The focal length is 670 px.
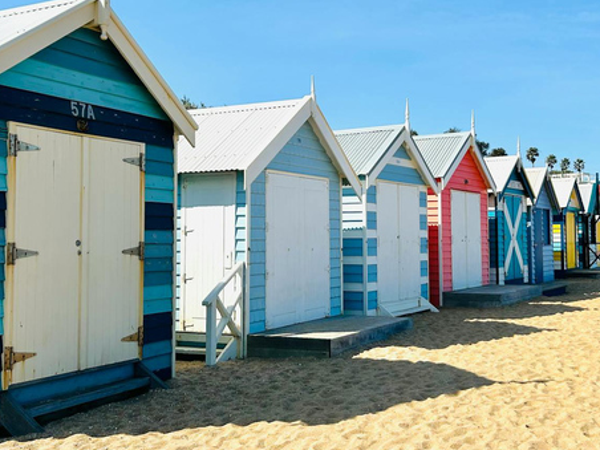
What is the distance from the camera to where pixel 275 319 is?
9498mm

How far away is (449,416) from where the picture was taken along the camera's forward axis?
5759 mm

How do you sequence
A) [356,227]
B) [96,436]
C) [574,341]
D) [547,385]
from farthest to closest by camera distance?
[356,227] → [574,341] → [547,385] → [96,436]

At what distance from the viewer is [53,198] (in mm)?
6103

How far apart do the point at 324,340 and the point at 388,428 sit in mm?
3170

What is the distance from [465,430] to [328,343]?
3369 millimetres

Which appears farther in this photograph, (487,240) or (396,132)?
(487,240)

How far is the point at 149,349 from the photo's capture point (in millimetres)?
7065

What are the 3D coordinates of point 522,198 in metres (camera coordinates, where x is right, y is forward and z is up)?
(6.40, 18.95, 0.76)

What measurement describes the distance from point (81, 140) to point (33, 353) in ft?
6.42

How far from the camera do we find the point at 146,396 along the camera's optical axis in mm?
6732

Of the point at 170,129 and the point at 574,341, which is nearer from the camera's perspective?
the point at 170,129

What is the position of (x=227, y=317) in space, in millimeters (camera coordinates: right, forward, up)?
(-918, 8760, -1195)

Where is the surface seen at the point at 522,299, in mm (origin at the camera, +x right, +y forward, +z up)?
(5380, 15941, -1800)

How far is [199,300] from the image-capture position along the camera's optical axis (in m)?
9.38

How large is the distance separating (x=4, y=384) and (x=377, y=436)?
2.99 meters

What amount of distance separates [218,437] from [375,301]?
6.67 m

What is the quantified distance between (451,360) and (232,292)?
3.03m

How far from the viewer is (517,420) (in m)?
5.62

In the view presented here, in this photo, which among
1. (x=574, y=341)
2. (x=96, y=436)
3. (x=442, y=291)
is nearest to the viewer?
(x=96, y=436)

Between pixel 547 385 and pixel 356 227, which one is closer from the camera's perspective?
pixel 547 385

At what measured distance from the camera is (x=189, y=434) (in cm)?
542

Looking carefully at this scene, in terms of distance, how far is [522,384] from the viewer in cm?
690
